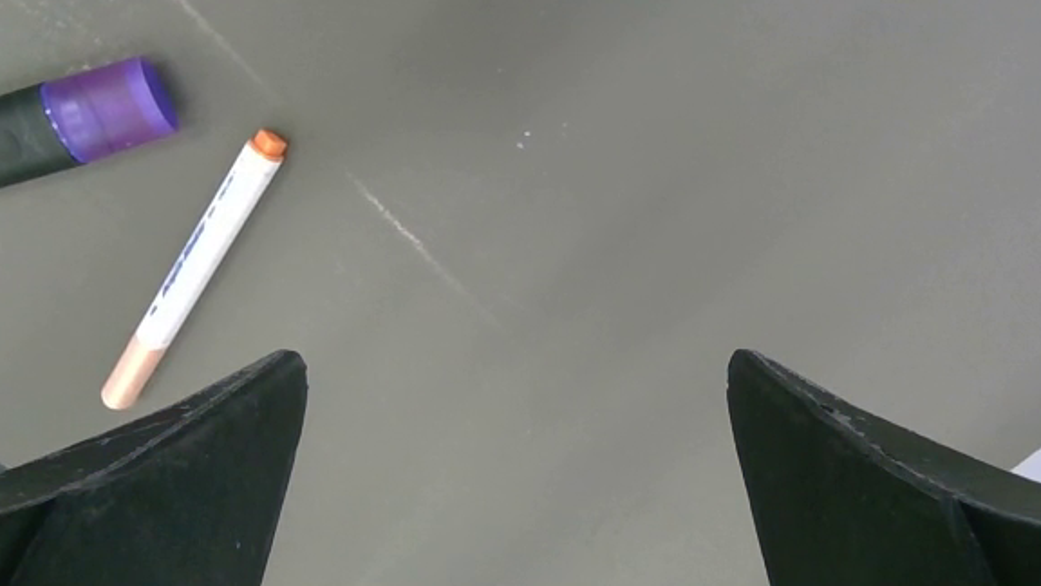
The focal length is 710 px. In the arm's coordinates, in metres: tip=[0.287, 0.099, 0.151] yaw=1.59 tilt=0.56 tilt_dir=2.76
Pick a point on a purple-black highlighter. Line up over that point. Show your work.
Purple-black highlighter: at (73, 120)
Spot straight below the gripper: (434, 200)
Offset right in the picture ~ -0.115 m
Offset up in the picture ~ 0.036 m
Picture right, in the arm's axes = (cos(yaw), sin(yaw)) = (cos(1.59), sin(1.59)) = (-0.019, 1.000)
Picture up, in the arm's axes = (-sin(yaw), cos(yaw)) = (-1.000, -0.019)
Move = offset right * picture right + offset up * picture up = -0.115 * (-0.019, 1.000) + 0.036 * (-1.000, -0.019) = (-0.034, -0.116) m
Goal = tip + move = (0.287, 0.099) + (-0.034, -0.116) = (0.253, -0.017) m
Distance to move = sqrt((-0.034)**2 + (-0.116)**2) = 0.121 m
Lined up to begin with (within 0.02 m)? 0.121 >= 0.02, so no
